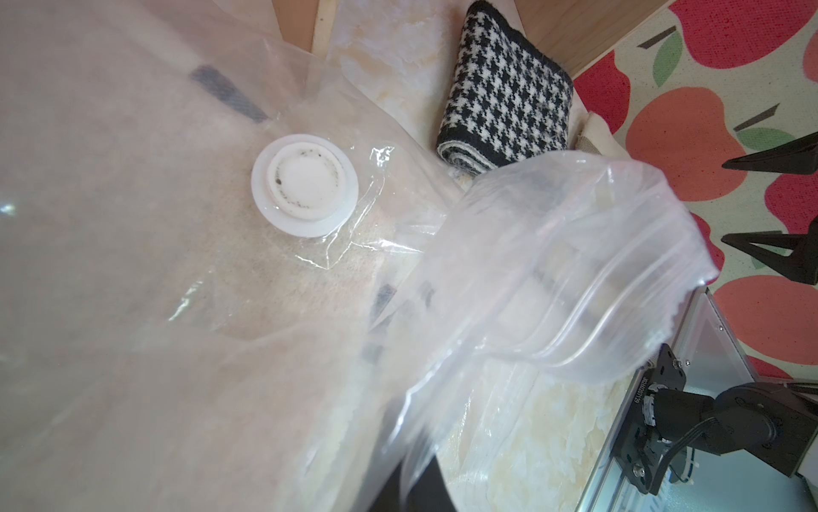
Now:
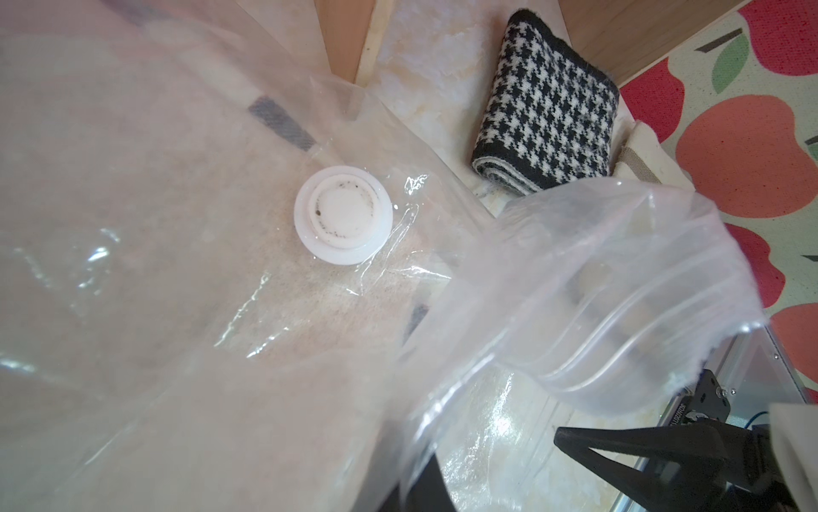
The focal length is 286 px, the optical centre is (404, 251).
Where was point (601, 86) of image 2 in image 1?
[556, 76]
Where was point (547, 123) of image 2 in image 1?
[508, 110]
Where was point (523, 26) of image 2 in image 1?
[481, 15]
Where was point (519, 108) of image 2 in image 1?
[481, 94]
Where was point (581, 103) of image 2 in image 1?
[538, 92]
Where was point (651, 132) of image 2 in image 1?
[603, 123]
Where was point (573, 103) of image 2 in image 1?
[531, 91]
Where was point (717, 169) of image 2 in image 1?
[662, 157]
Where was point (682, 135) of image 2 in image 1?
[630, 126]
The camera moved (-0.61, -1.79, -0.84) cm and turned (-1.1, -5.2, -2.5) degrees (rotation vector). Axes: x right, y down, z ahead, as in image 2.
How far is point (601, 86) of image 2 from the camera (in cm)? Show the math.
In image 1: (556, 76)
Lens distortion: small, but non-square pixels can throw off triangulation
Estimated depth ≈ 36.9 cm
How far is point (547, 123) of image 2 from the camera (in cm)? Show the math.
In image 1: (508, 110)
Lens distortion: small, but non-square pixels can throw off triangulation
Estimated depth ≈ 33.2 cm
